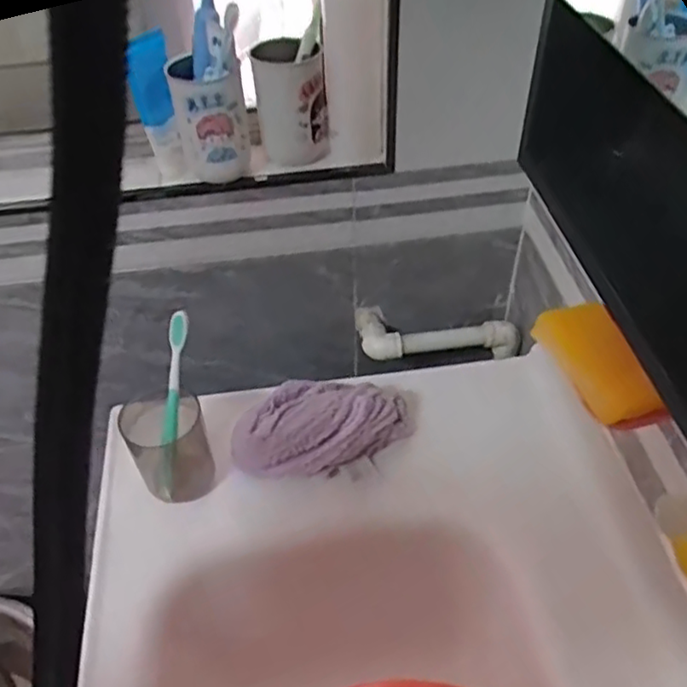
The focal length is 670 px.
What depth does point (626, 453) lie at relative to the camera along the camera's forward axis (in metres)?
0.655

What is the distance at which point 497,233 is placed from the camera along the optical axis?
911 millimetres

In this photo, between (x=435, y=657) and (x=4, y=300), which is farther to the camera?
(x=4, y=300)

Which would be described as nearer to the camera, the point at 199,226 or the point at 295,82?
the point at 295,82

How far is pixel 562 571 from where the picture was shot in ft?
2.124

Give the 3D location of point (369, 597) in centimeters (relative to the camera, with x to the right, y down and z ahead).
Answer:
(2.6, 25.3, 66.5)

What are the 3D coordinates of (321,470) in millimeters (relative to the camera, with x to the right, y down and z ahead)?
(-22, 128, 671)

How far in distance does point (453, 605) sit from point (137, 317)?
1.887 feet

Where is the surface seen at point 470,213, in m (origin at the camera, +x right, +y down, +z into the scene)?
(0.168, -0.172, 0.882)

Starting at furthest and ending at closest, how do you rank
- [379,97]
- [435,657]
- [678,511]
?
[379,97] > [435,657] > [678,511]

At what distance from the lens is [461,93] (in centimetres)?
75.2

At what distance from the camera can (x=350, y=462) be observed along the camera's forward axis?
0.683 m

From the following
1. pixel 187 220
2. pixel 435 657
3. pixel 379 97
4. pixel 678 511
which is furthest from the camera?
pixel 187 220

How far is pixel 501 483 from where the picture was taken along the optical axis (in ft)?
2.232

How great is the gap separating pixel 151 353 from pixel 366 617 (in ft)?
1.819

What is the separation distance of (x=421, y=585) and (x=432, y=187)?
0.472 m

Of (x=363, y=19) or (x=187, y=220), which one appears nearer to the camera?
(x=363, y=19)

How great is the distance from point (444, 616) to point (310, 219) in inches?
19.48

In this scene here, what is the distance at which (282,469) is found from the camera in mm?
671

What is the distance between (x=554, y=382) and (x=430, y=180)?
293 millimetres

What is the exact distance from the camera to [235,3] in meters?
0.659

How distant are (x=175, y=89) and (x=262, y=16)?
0.125m

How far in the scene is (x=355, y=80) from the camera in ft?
2.415
